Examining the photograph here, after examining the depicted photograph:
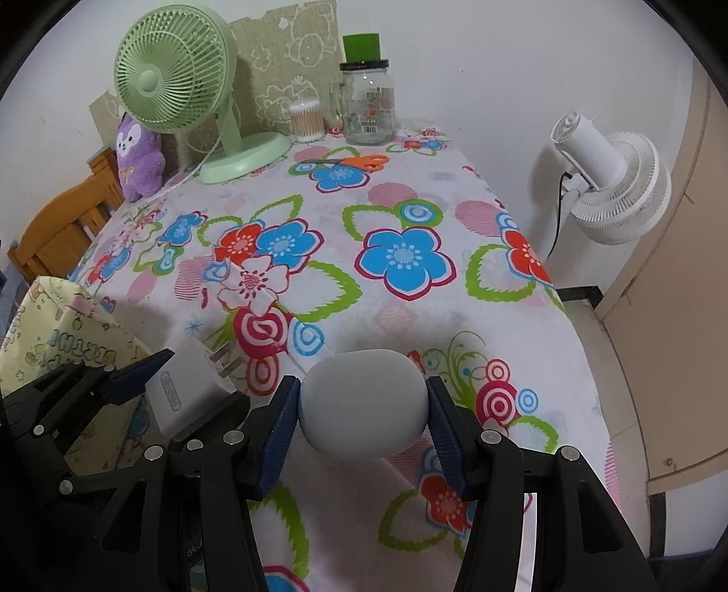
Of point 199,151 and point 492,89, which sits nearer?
point 492,89

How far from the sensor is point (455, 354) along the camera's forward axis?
0.559 ft

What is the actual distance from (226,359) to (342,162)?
29.8 centimetres

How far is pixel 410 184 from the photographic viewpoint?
295 millimetres

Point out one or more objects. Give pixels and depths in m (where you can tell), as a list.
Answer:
- white fan [610, 182]
- rounded pale grey earbud case [364, 403]: 0.102 m
- charger [182, 392]: 0.117 m

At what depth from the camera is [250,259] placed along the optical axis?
0.24 metres

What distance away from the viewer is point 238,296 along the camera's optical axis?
21.6 centimetres

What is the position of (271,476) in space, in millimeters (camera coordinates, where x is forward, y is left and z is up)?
(72, 27, -50)

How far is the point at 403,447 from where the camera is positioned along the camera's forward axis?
0.320ft

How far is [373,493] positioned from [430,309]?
0.12 m

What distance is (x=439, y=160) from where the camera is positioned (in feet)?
1.09

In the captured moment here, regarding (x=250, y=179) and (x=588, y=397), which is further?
(x=250, y=179)

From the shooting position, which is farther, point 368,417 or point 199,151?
point 199,151

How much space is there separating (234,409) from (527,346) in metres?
0.18

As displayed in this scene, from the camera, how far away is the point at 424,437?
0.14 metres

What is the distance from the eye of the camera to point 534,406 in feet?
0.47

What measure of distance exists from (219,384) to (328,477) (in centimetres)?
7.6

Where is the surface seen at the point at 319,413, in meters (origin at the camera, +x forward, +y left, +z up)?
(0.103, 0.016, -0.039)
